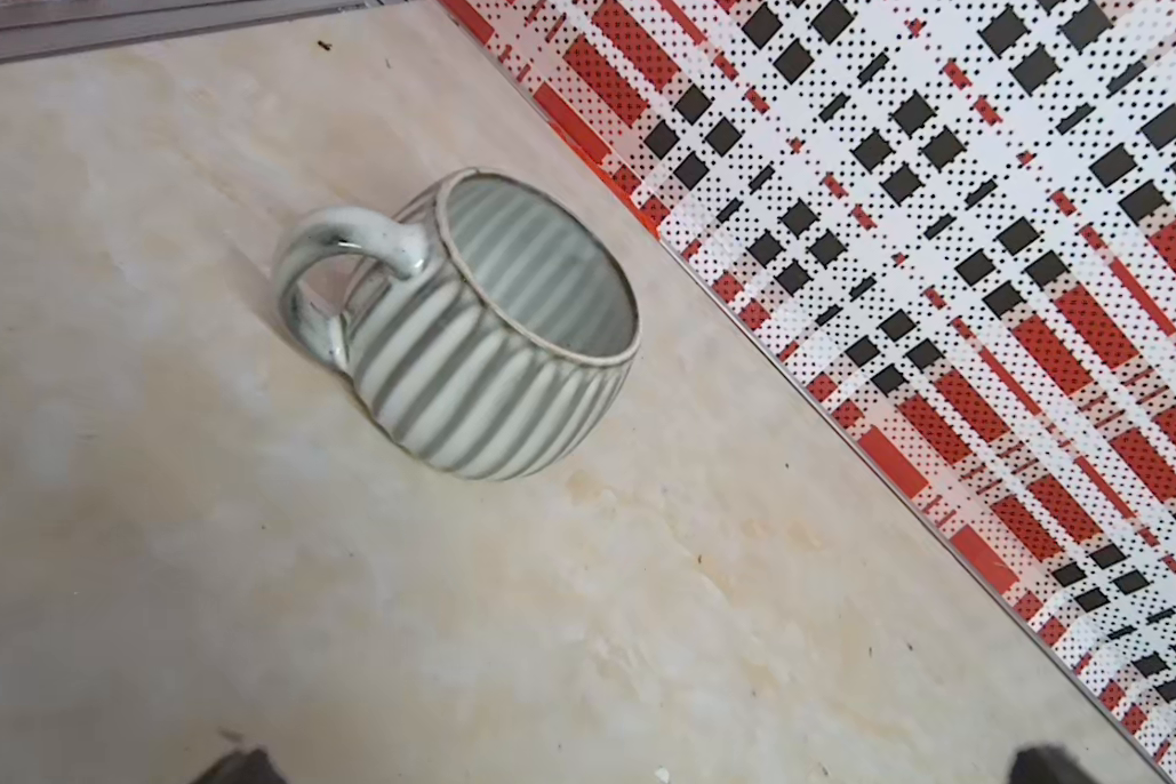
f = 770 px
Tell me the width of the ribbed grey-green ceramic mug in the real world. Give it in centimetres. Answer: 9.9 centimeters
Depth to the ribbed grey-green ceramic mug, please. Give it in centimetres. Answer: 23.7 centimeters
